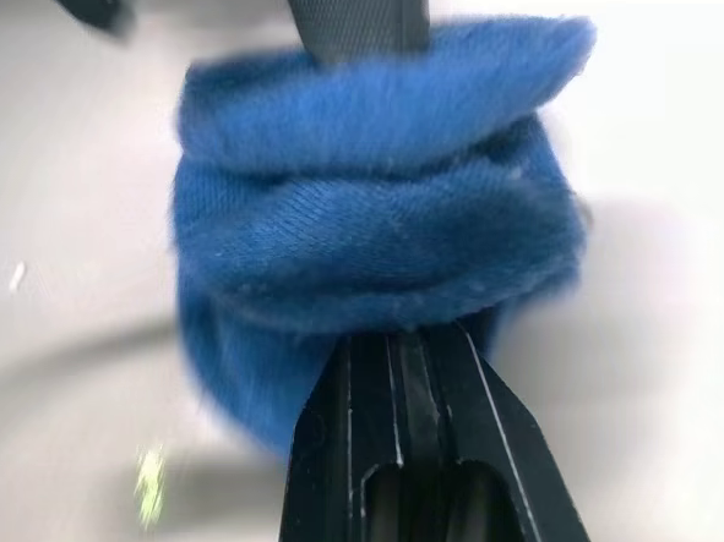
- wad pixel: (371, 259)
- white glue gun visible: NO
